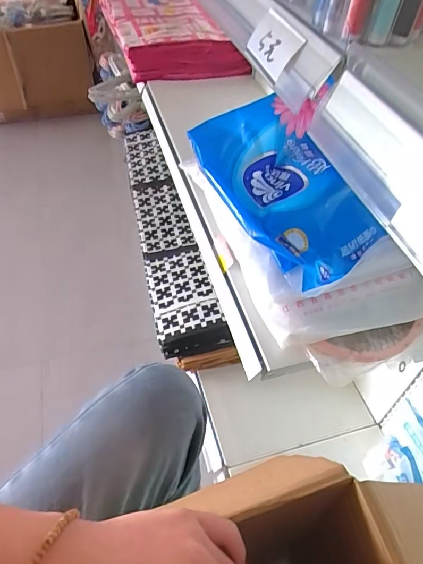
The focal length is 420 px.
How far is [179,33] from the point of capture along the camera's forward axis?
113.6cm

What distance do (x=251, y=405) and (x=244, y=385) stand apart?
0.166ft

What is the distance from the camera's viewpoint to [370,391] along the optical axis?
91.6 centimetres

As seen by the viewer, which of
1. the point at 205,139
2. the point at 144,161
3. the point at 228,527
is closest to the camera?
the point at 228,527

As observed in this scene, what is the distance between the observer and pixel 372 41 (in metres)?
0.274

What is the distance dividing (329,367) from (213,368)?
0.458 meters

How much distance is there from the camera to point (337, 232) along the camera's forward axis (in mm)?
592

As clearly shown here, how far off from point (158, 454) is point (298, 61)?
1.208 ft

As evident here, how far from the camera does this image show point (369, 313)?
60.3 centimetres

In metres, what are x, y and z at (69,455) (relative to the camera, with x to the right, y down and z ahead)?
(-0.135, 0.166, 0.402)

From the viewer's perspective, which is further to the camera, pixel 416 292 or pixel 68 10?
pixel 68 10

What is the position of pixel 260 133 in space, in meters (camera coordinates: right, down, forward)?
(0.075, -0.229, 0.648)

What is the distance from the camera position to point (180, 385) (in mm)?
451

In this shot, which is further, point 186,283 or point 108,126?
point 108,126

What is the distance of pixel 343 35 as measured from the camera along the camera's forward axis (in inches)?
10.86

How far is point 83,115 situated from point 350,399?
181.7 cm

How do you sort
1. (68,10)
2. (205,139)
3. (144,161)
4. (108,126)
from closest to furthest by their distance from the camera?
(205,139) → (144,161) → (108,126) → (68,10)

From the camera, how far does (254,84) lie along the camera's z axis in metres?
1.181

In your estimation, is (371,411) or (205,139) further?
(371,411)

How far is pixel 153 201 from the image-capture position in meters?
1.286

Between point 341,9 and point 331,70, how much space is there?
39 mm

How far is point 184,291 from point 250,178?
44.5 centimetres

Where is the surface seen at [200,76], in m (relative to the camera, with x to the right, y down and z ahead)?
(-0.032, -0.574, 1.176)
